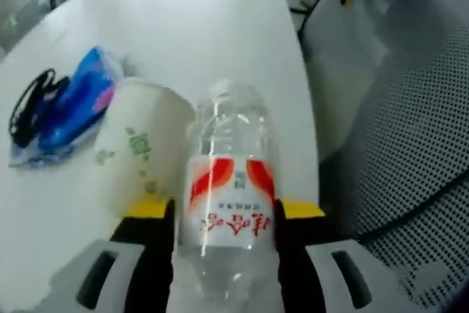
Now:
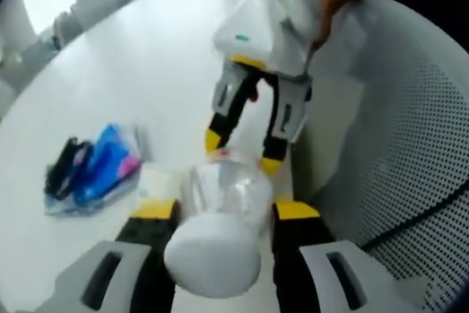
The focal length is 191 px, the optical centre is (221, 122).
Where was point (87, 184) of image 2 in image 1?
[56, 124]
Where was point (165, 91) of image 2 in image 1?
[163, 31]
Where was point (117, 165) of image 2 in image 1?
[95, 99]
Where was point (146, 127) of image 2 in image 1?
[137, 66]
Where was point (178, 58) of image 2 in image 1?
[181, 5]
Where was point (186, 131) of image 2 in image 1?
[185, 68]
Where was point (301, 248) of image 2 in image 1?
on the gripper
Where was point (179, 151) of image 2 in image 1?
[174, 87]
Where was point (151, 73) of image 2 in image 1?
[149, 16]
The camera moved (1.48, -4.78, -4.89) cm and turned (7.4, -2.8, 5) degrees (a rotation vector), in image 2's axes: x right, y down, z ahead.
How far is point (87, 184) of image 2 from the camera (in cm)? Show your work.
Match in image 1: (56, 124)
Lens distortion: too large to triangulate
Estimated depth ≈ 20.7 cm
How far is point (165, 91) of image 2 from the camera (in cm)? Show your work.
Match in image 1: (163, 31)
Lens distortion: too large to triangulate
Estimated depth ≈ 36.0 cm
